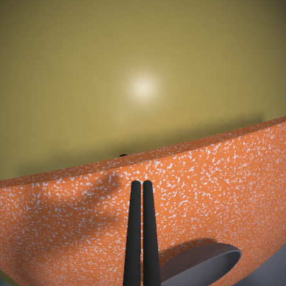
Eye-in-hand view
How much approach distance remains between the fingertips and the bowl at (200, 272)? Answer in millimeters. Leave out the unit. 8
how far left right up down to get on the bowl
Answer in millimeters. right: 111, down: 231
